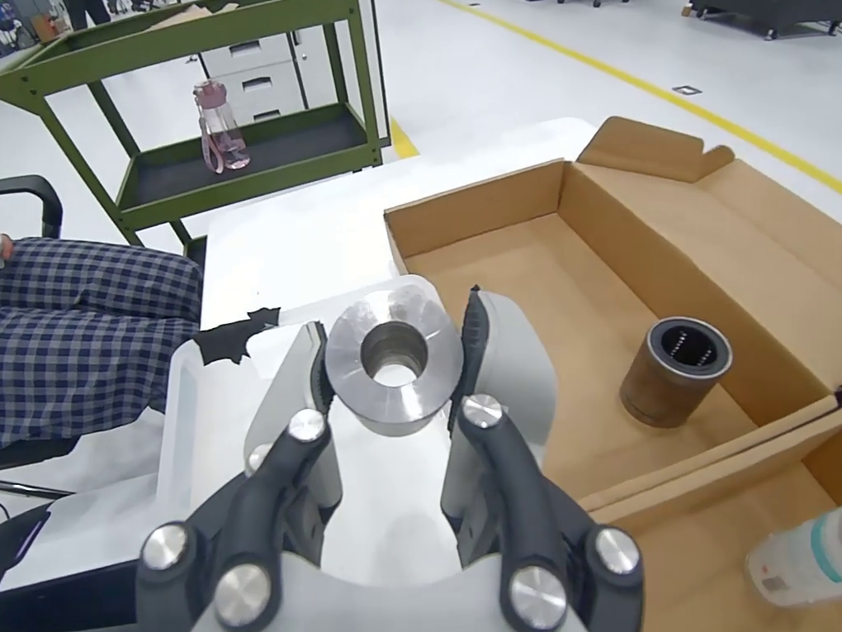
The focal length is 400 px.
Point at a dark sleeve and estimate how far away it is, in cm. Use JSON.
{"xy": [674, 383], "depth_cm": 24.9}
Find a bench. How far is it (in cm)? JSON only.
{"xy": [281, 244], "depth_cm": 51.1}
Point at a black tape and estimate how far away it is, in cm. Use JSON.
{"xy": [232, 338], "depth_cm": 29.1}
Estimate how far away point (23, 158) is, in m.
2.50
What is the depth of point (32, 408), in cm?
49.1
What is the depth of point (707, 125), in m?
1.76
